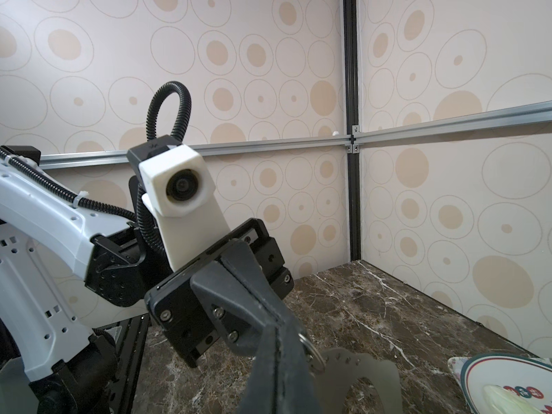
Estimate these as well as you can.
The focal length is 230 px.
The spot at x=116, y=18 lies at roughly 22 inches from the camera.
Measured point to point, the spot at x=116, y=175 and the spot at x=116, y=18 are 14 inches apart.
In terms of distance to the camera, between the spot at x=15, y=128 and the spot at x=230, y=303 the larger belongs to the spot at x=15, y=128.
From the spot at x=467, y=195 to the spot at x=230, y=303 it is 24 inches.
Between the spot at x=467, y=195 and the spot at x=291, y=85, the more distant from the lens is the spot at x=291, y=85.
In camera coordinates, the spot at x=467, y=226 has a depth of 21 inches.
